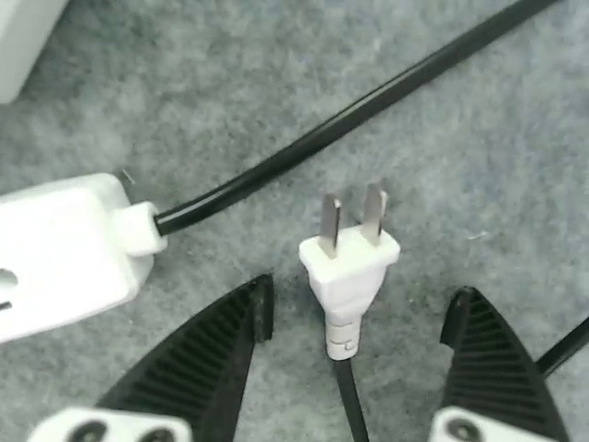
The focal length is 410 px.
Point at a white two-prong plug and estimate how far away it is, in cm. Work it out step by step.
Position in the image: (349, 261)
Edges: (310, 284), (395, 262)
Apparent size = sqrt((395 - 310)^2 + (284 - 262)^2) = 88 px
Actual size ≈ 2.3 cm
Depth = focal length * actual size / apparent size = 410 * 2.3 / 88 = 10.7 cm
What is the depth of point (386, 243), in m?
0.108
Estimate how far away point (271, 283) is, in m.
0.117
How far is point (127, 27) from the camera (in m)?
0.092
